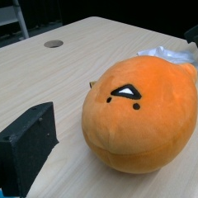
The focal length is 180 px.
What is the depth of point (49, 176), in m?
0.204
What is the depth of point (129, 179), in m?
0.204
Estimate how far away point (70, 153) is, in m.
0.228
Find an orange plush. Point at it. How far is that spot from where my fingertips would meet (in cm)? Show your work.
Where the fingertips would meet: at (129, 102), depth ≈ 11.2 cm
Orange plush: at (140, 113), depth ≈ 14.9 cm
Ahead = object depth - fingertip depth = 14.9 - 11.2 = 3.7 cm
Right of the fingertips ≈ 1.3 cm
Down from the fingertips ≈ 1.0 cm
Straight-line distance = sqrt(ahead^2 + right^2 + down^2) = sqrt(3.7^2 + 1.3^2 + 1.0^2) = 4.0 cm
